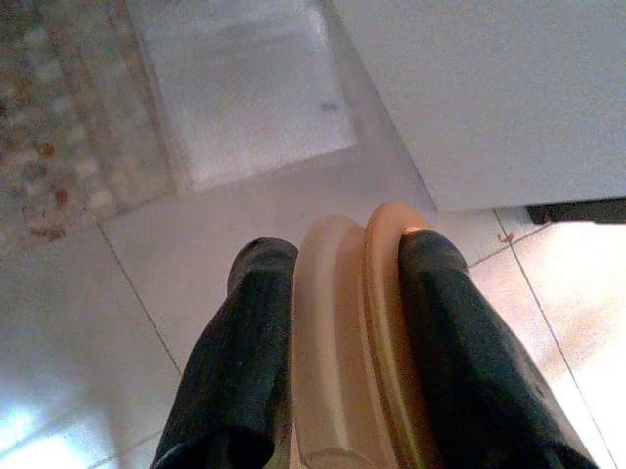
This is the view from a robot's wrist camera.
Q1. How far back from the lens is pixel (183, 99)? A rough figure will do.
A1. Measured from the camera, pixel (183, 99) is 24 inches away.

Q2. What's the distance from my viewpoint to pixel (148, 40)? A rough figure will do.
A2. Relative to the camera, pixel (148, 40) sits at a depth of 24 inches.

Q3. Now find how far pixel (610, 386) is from pixel (183, 99). A rough figure will do.
A3. The straight-line distance between pixel (183, 99) and pixel (610, 386) is 35 inches.

Q4. How far is pixel (610, 386) from where the picture was taken? A rough figure will do.
A4. The distance between the lens and pixel (610, 386) is 28 inches.

Q5. How far from the camera would you say pixel (221, 150) is? A rough figure will do.
A5. From the look of it, pixel (221, 150) is 25 inches from the camera.

Q6. Need depth of pixel (398, 159) from the camera. A rough figure will do.
A6. The camera is separated from pixel (398, 159) by 26 inches.

Q7. What's the depth of pixel (385, 156) in this frame? A rough figure will do.
A7. Pixel (385, 156) lies at roughly 26 inches from the camera.

